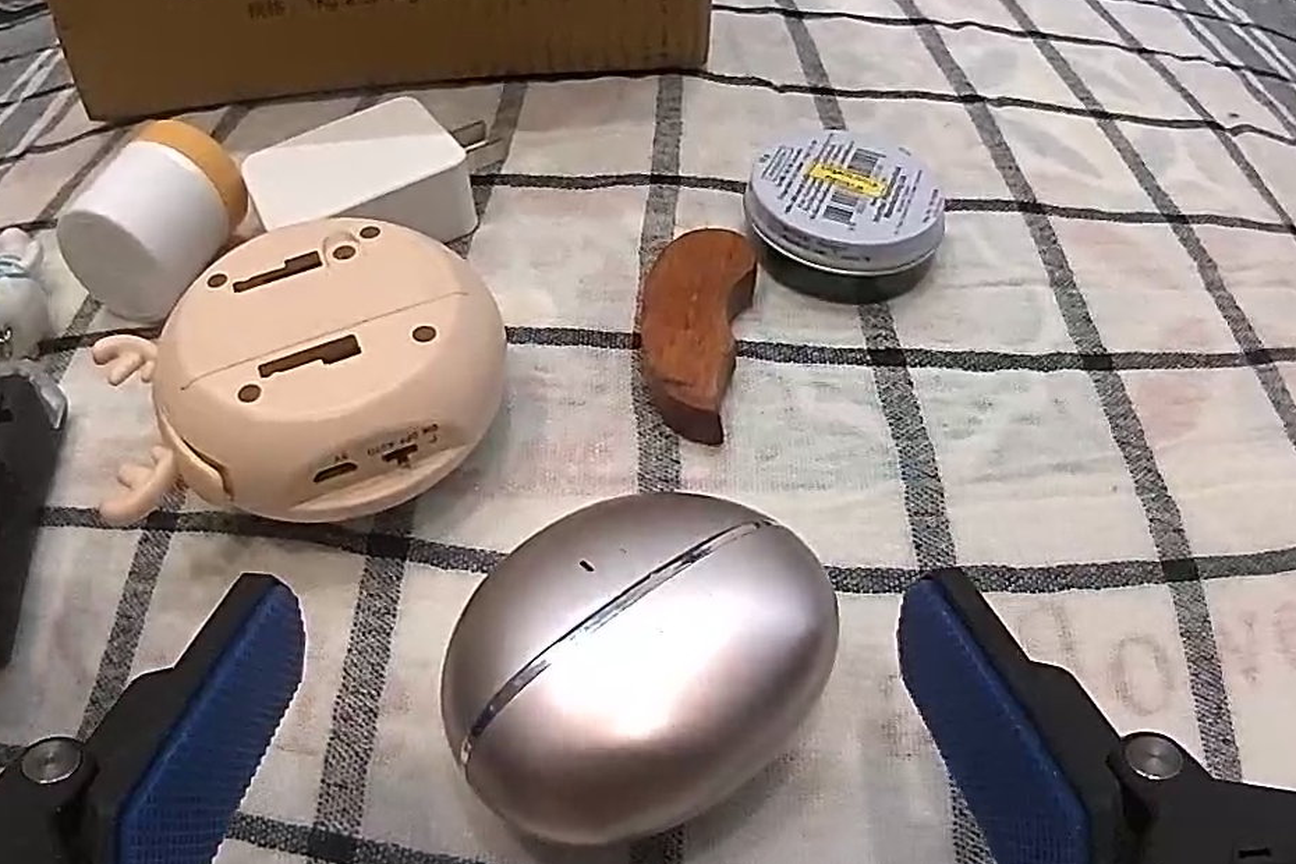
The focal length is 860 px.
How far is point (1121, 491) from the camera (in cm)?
15.5
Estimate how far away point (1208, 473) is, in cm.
15.5
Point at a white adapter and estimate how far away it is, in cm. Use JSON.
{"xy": [388, 159], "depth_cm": 21.0}
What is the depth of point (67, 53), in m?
0.258
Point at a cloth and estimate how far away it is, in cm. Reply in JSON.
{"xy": [1285, 436], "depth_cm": 15.8}
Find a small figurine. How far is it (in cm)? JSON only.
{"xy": [0, 298], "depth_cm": 18.5}
